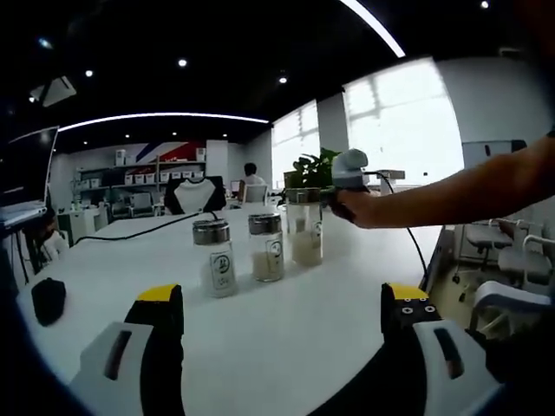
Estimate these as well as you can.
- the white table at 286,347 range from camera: 4.5 inches
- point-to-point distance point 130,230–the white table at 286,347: 29.1 inches
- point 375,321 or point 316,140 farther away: Point 316,140
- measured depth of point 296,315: 6.2 inches
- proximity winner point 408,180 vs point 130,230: Point 130,230
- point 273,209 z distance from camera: 45.7 inches
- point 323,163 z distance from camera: 40.3 inches
